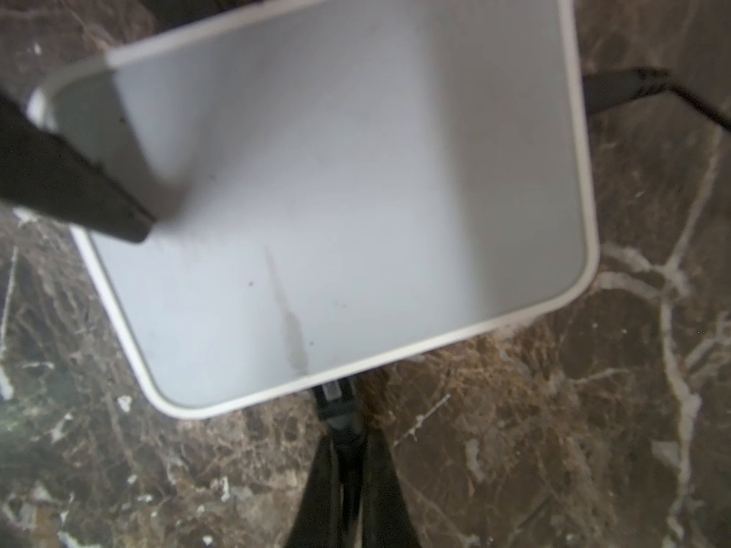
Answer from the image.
pixel x=49, y=334 observed depth	83 mm
more distant of pixel x=456, y=193 / pixel x=249, y=490	pixel x=249, y=490
pixel x=456, y=299 observed depth	72 mm
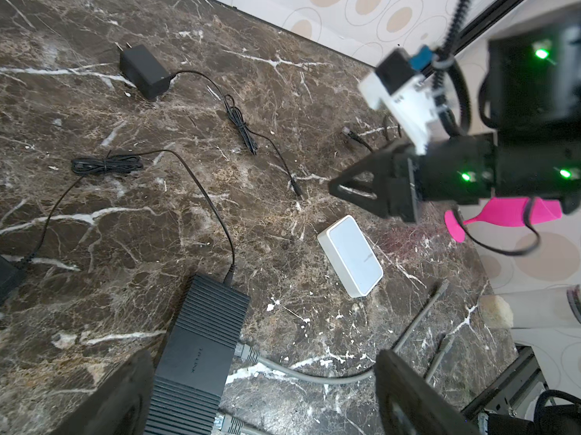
pixel x=39, y=189 observed depth	219 mm
more distant of pixel x=45, y=260 / pixel x=323, y=427	pixel x=323, y=427
pixel x=544, y=256 observed depth	651 mm
